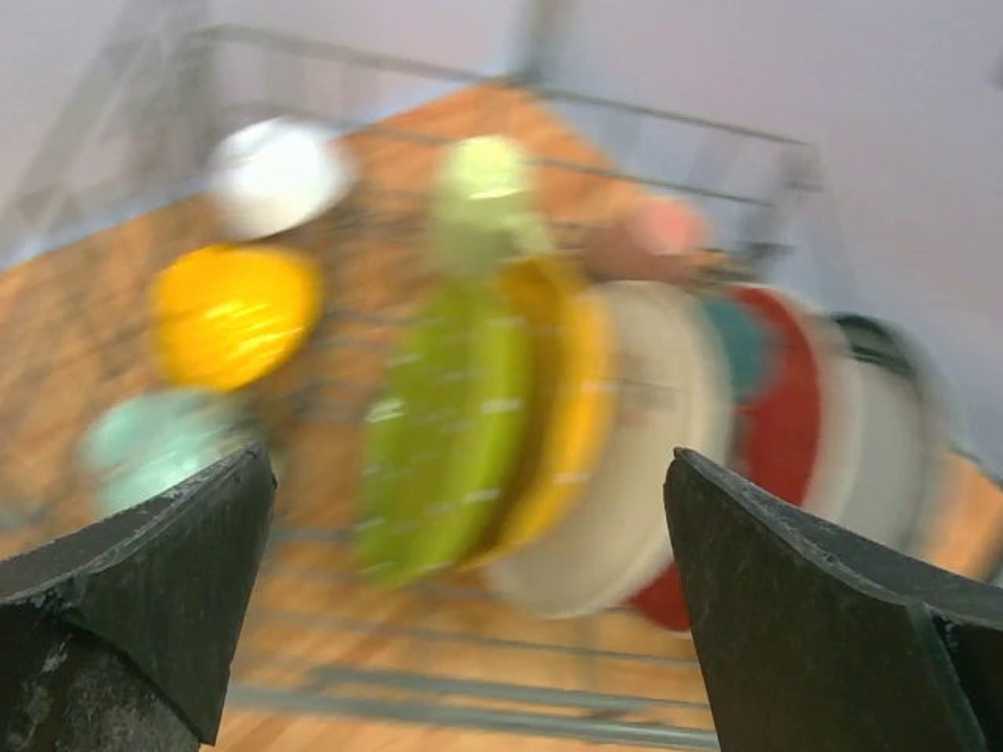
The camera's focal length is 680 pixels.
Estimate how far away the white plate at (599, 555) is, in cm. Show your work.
Real size: about 18.8 cm
Edge pixels: (560, 617), (688, 298)
Size in the image = sqrt((688 - 560)^2 + (617 - 298)^2) = 344 px
Distance = focal length * real size / size in the image = 680 * 18.8 / 344 = 37.2 cm
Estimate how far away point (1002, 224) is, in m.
0.561
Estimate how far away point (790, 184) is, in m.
0.686
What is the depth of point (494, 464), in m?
0.335
